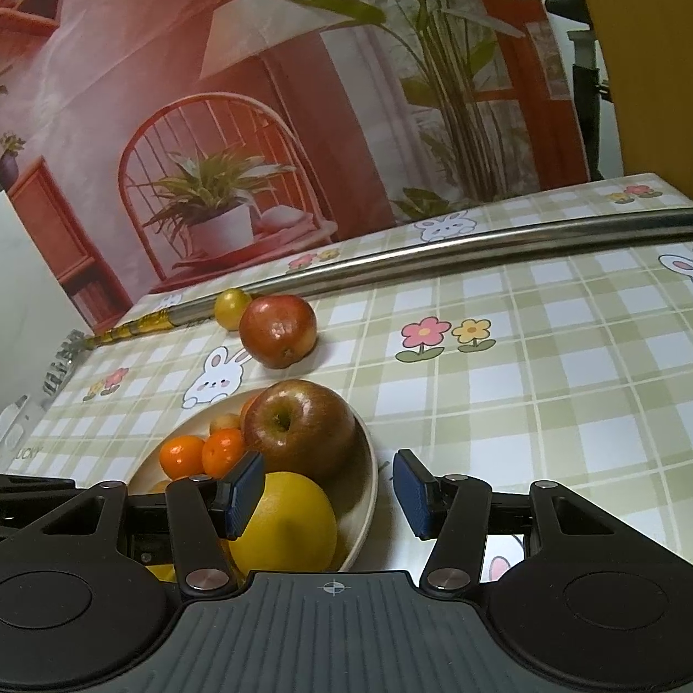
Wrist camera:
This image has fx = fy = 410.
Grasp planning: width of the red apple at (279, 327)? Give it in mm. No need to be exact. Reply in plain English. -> From the image, the width of the red apple at (279, 327) is estimated at 70 mm.
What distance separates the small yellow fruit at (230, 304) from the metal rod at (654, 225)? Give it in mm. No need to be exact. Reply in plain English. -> Going straight from the small yellow fruit at (230, 304) to the metal rod at (654, 225) covers 450 mm.
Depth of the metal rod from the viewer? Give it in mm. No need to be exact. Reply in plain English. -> From where the picture was taken, the metal rod is about 279 mm away.
